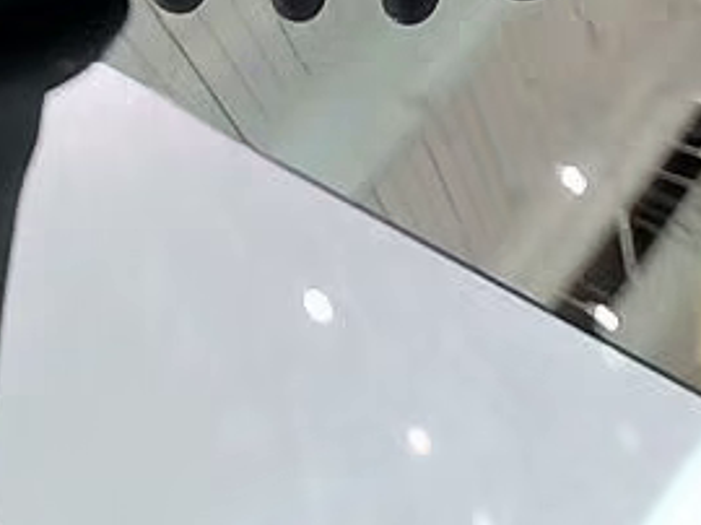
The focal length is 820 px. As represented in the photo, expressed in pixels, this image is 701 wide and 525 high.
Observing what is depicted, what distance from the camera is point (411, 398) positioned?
2.270 feet

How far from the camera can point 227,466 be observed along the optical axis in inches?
26.28

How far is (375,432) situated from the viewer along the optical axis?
680 millimetres

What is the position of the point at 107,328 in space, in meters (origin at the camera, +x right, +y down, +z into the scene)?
(-0.218, 0.059, 0.730)

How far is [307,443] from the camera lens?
2.224 feet

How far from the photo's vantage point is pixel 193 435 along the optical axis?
68.1 cm

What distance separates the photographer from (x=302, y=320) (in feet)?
2.41

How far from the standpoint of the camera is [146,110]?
2.827 ft

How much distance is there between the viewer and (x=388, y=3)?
0.19 metres

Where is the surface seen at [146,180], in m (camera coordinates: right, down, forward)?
(-0.206, -0.083, 0.814)

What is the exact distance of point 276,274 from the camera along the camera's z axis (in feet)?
2.49
